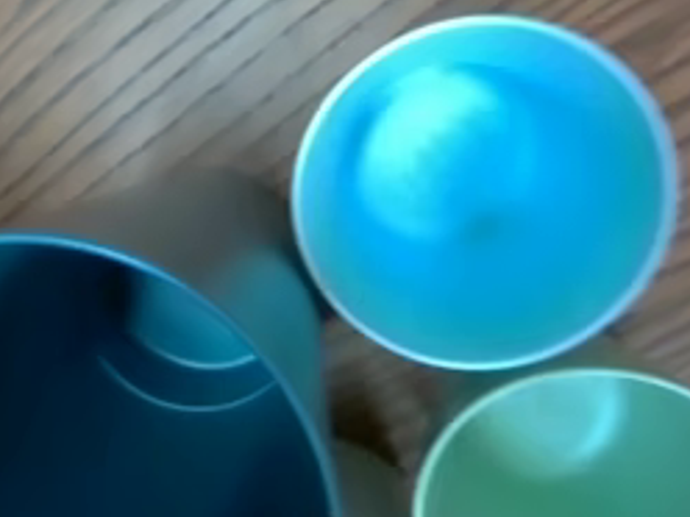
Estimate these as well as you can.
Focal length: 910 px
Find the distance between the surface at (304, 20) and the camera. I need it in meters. 0.27
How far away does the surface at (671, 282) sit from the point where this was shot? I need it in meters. 0.29
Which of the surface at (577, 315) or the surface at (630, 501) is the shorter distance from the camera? surface at (577, 315)
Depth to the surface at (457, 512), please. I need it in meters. 0.26
